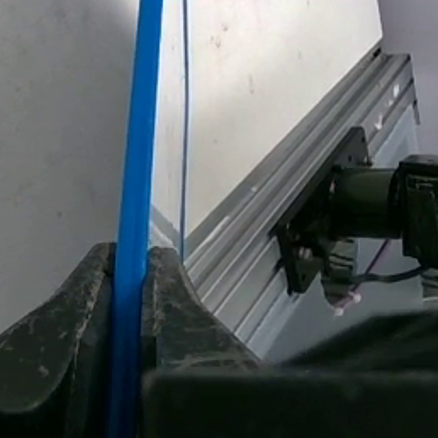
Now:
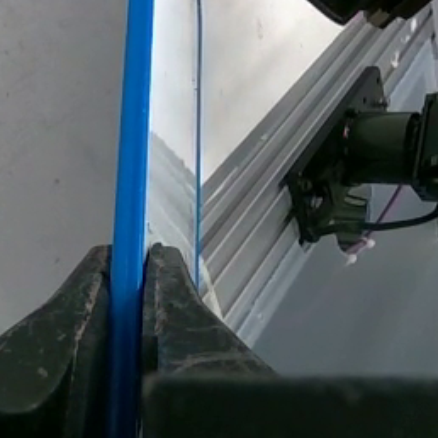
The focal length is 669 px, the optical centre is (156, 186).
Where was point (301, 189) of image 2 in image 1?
[289, 239]
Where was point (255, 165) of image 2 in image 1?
[246, 213]
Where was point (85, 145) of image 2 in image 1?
[87, 181]
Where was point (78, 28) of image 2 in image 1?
[84, 71]
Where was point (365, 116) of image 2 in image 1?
[351, 172]
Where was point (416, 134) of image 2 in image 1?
[399, 192]
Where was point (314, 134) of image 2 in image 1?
[302, 188]
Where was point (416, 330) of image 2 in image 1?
hidden
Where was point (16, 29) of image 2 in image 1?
[27, 69]
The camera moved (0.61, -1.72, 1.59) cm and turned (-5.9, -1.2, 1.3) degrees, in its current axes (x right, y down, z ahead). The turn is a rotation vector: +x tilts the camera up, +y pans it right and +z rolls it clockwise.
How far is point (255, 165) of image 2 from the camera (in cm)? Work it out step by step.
Match in image 1: (246, 213)
Lens distortion: small
Corrected for the turn = (246, 213) rotated by (5.9, 1.2, -1.3) degrees = (260, 142)
Disparity in y = 142 - 165 = -23 px
Pixels from centre = 142 - 186 = -44 px
Depth = (focal length × move down - pixels from centre × move ahead) / disparity = (669 × (-1.72) - (-44) × 1.59) / (-23) = (-1150.68 - (-69.96)) / (-23) = -1080.72 / (-23) = 47.0 cm
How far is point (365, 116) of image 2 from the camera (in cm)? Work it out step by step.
Match in image 1: (351, 172)
Lens distortion: small
Corrected for the turn = (351, 172) rotated by (5.9, 1.2, -1.3) degrees = (367, 98)
Disparity in y = 98 - 116 = -18 px
Pixels from centre = 98 - 186 = -88 px
Depth = (focal length × move down - pixels from centre × move ahead) / disparity = (669 × (-1.72) - (-88) × 1.59) / (-18) = (-1150.68 - (-139.92)) / (-18) = -1010.76 / (-18) = 56.2 cm
